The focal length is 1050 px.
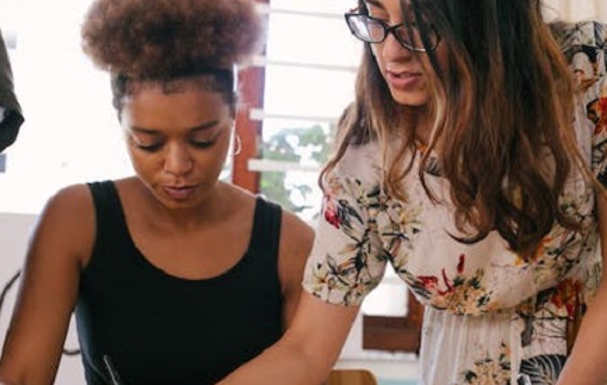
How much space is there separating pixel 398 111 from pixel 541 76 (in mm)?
208

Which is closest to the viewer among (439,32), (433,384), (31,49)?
(439,32)

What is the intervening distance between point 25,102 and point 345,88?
1.07 meters

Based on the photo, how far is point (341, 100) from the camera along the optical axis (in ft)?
11.9

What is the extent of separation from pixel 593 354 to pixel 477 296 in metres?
0.20

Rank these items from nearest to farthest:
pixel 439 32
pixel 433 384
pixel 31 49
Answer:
1. pixel 439 32
2. pixel 433 384
3. pixel 31 49

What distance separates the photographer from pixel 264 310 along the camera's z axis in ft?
5.26

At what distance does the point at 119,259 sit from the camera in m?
1.56

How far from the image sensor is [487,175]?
128 centimetres

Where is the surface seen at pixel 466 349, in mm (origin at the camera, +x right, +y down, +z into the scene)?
(222, 214, 1433)

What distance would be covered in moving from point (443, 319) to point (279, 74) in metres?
2.22

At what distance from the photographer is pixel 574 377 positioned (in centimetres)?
121

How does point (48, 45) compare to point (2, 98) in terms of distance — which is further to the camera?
point (48, 45)

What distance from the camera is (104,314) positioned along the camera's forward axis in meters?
1.55

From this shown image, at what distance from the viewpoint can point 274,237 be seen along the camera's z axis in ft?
5.36

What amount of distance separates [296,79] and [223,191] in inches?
76.3

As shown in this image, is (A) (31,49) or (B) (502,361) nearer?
(B) (502,361)

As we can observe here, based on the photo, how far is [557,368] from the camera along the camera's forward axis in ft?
4.52

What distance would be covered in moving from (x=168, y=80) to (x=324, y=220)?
329 millimetres

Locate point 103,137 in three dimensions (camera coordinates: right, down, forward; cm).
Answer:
(-64, -17, 333)

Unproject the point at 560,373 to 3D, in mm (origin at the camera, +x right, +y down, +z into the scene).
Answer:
(336, 237, 1374)

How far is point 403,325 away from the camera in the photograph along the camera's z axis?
356cm
